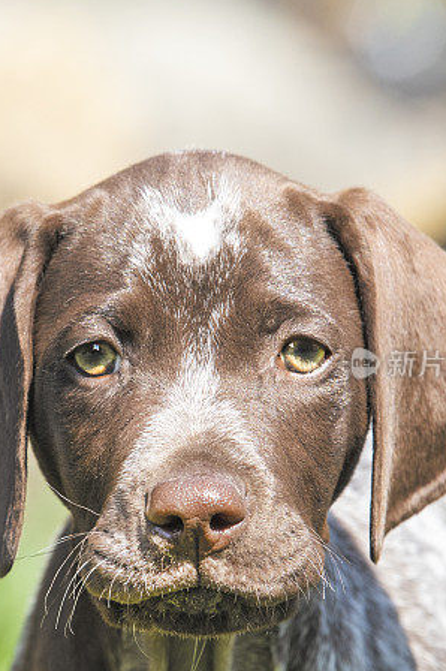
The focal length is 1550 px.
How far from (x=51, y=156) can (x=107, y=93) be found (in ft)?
2.46

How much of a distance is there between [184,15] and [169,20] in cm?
15

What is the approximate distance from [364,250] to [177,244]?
40cm

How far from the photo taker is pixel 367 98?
11.4m

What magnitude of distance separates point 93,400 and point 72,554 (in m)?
0.40

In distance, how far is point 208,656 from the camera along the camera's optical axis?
337 centimetres

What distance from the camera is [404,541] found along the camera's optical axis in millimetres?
3925

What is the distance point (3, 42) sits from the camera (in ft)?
28.9

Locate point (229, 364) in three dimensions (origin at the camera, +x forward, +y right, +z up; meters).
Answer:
(3.01, 0.01, -0.06)

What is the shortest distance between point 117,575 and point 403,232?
3.26ft

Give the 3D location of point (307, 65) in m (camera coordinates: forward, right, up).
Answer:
(11.08, 0.60, 1.92)

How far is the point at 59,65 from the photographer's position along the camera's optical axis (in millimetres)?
8704

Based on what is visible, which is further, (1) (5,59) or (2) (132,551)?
(1) (5,59)

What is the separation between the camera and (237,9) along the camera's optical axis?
449 inches

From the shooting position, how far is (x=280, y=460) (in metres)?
2.93

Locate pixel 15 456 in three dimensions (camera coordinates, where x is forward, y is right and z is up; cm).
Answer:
(310, -42, -24)

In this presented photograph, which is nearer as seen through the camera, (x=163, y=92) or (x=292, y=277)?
(x=292, y=277)

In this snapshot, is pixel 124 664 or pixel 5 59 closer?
pixel 124 664

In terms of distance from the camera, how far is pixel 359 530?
379cm

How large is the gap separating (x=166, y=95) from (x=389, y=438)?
6.40m

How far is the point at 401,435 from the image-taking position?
3186 mm

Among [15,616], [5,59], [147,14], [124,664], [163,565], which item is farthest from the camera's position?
[147,14]

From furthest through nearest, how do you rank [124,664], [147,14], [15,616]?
1. [147,14]
2. [15,616]
3. [124,664]
